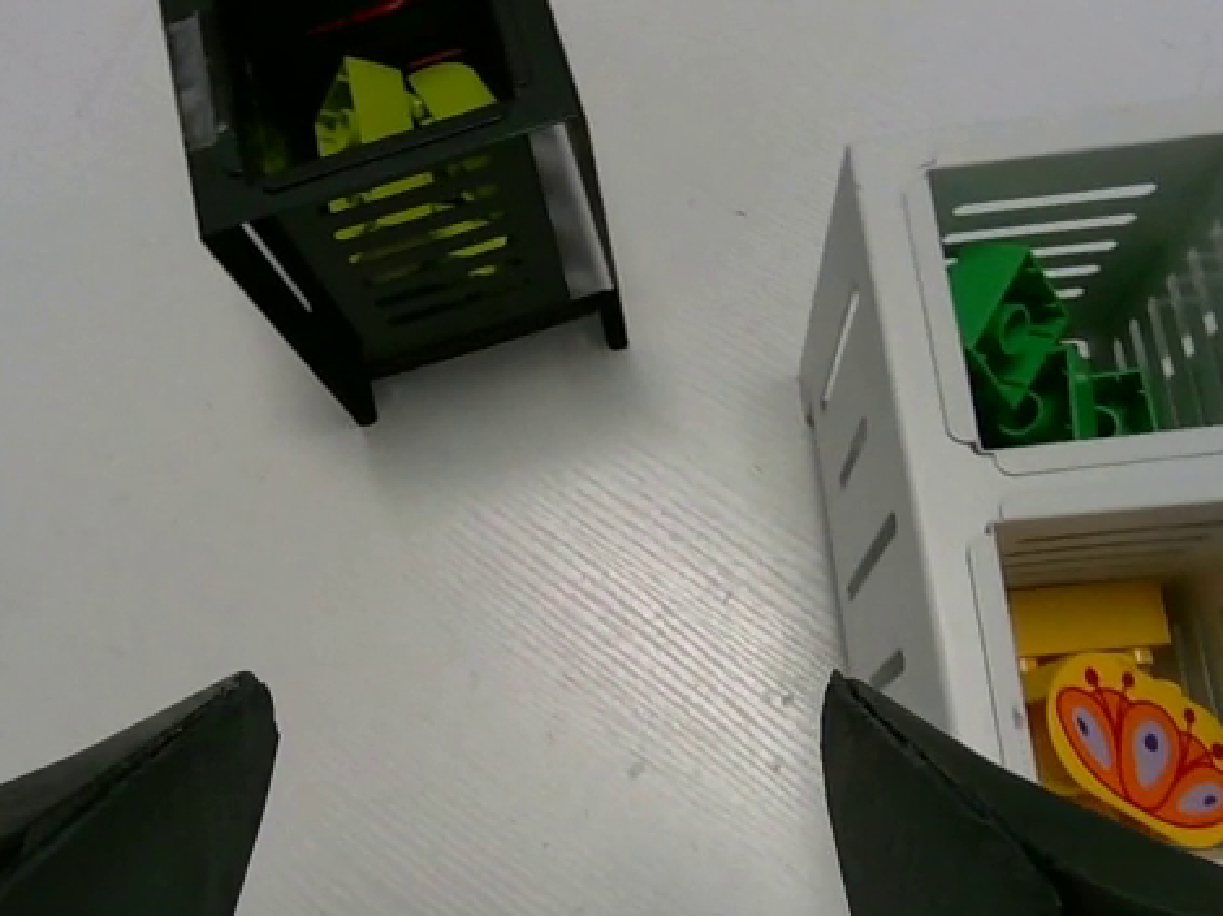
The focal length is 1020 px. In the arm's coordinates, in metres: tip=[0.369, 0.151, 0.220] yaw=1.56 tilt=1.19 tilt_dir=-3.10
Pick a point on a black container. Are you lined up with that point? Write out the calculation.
Black container: at (389, 297)
Spot straight below the gripper: (638, 818)
Offset right in the image ≈ -0.077 m
Offset up in the image ≈ 0.162 m
Image right, in the arm's axes = (cos(yaw), sin(yaw)) = (cos(1.56), sin(1.56)) = (0.011, 1.000)
Image up, in the arm's axes = (-sin(yaw), cos(yaw)) = (-1.000, 0.011)
Move = offset right × image right + offset up × image up = -0.077 × (0.011, 1.000) + 0.162 × (-1.000, 0.011) = (-0.163, -0.075) m
Goal = tip + move = (0.369, 0.151) + (-0.163, -0.075) = (0.206, 0.076) m
Distance to move = √((-0.163)² + (-0.075)²) = 0.179 m
Lined up (within 0.02 m)? 0.179 ≥ 0.02, so no
